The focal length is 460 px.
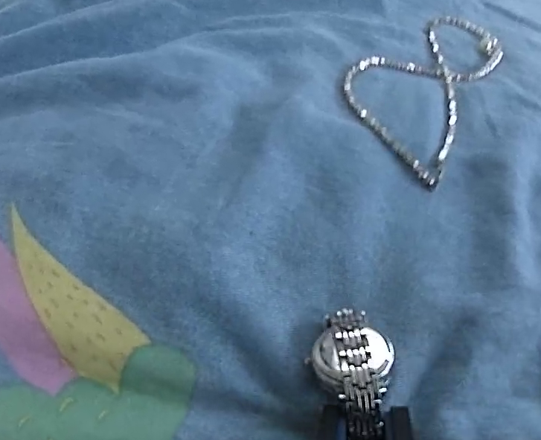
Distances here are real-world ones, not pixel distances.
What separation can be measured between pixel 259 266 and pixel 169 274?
0.089 feet

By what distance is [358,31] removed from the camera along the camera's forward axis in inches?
8.80

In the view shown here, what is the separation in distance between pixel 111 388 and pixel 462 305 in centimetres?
10.8

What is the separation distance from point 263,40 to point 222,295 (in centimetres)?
13.1

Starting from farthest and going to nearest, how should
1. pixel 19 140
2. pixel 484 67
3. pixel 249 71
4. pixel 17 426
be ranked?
pixel 484 67, pixel 249 71, pixel 19 140, pixel 17 426

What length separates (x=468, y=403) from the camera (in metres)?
0.115

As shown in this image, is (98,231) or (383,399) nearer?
(383,399)

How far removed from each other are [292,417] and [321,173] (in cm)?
8.4

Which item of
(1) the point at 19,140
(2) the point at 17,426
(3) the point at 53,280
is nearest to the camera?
(2) the point at 17,426

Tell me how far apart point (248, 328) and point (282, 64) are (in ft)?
0.401

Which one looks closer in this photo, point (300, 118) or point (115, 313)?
point (115, 313)

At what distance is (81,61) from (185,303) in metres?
0.130

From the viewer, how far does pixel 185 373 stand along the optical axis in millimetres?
116

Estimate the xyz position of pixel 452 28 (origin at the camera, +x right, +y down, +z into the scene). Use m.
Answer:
(0.103, -0.121, 0.246)

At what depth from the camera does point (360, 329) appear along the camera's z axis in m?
0.118

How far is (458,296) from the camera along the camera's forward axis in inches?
5.30

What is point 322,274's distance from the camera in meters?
0.136

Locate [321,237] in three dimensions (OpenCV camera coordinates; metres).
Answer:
(0.016, 0.006, 0.144)

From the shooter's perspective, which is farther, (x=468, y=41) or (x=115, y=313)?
(x=468, y=41)

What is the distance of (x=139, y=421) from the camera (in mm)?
108

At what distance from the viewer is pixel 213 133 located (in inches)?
6.54

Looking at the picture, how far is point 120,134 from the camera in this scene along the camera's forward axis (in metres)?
0.164

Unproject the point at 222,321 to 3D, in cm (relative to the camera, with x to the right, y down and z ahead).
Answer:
(-1.4, 2.8, 12.6)
